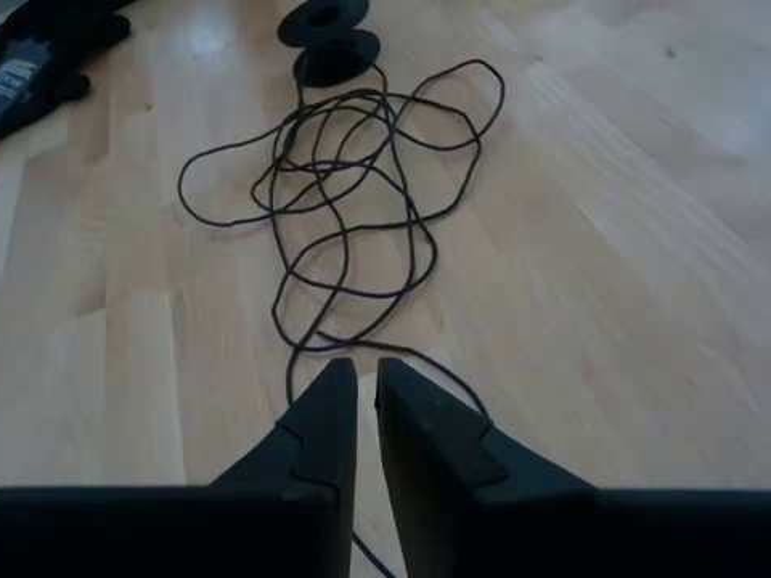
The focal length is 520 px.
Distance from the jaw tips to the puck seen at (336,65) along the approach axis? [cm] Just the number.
32.0
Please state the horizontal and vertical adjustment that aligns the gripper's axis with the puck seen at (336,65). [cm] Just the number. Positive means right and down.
0.3, -7.7
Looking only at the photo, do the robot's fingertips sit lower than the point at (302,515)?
no
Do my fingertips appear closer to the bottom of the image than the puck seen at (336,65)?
yes
